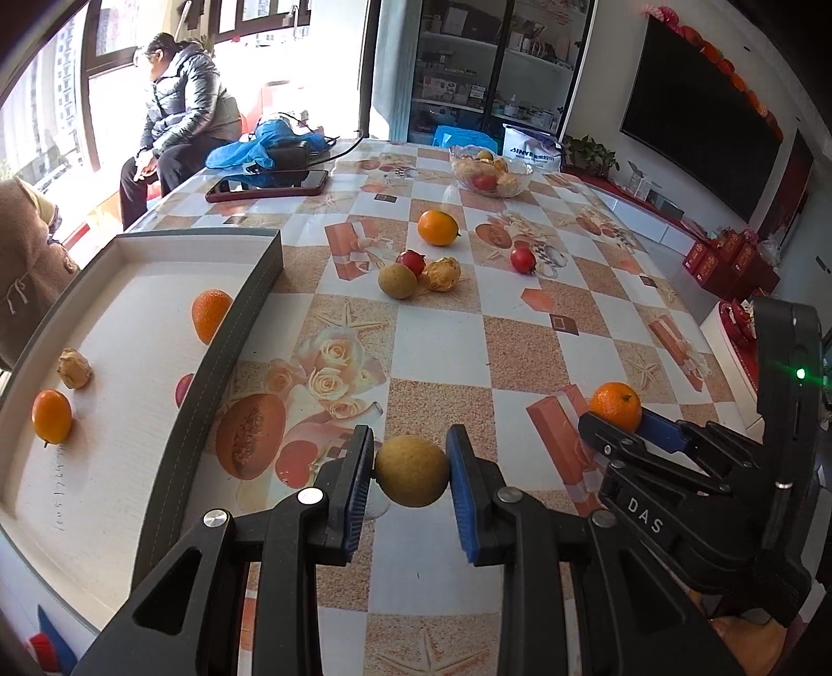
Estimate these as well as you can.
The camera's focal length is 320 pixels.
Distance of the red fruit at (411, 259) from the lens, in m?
0.239m
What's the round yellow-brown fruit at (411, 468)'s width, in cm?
2.6cm
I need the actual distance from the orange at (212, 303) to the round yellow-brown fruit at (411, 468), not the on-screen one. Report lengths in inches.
6.0in
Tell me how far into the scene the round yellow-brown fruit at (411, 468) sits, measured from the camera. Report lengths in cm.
10.1cm
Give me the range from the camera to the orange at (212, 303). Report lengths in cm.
16.6cm
